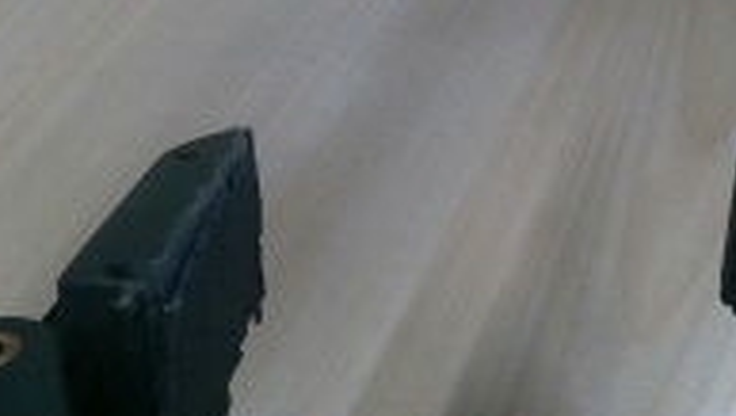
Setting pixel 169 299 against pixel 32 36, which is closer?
pixel 169 299

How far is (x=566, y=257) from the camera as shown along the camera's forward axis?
0.150m

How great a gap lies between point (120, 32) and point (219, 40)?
0.068 ft

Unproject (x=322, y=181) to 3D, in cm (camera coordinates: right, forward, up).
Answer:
(-0.8, 15.8, 0.5)

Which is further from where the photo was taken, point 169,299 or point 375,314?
point 375,314

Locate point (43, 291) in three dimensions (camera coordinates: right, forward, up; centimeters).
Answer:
(-5.6, 14.8, -1.4)

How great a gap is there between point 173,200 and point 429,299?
0.072m

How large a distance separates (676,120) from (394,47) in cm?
6.0

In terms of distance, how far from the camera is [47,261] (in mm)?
151

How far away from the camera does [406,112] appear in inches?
6.48

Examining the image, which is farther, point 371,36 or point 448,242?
point 371,36

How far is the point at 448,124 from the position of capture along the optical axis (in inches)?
6.44

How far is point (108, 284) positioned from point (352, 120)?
0.324 ft

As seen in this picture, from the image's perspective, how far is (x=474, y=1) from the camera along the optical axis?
0.178 m

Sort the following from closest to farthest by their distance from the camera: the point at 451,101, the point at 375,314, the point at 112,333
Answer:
the point at 112,333 → the point at 375,314 → the point at 451,101

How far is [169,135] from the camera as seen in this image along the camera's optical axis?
163 mm

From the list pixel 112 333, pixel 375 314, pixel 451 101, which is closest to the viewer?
pixel 112 333

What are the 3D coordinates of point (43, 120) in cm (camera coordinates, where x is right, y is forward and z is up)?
(-6.3, 16.4, 1.7)

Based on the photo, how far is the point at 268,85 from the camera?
0.168m

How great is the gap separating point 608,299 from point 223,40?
0.305 ft

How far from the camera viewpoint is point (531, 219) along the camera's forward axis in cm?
15.4

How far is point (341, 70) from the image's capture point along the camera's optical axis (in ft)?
0.556

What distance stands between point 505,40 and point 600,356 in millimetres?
69
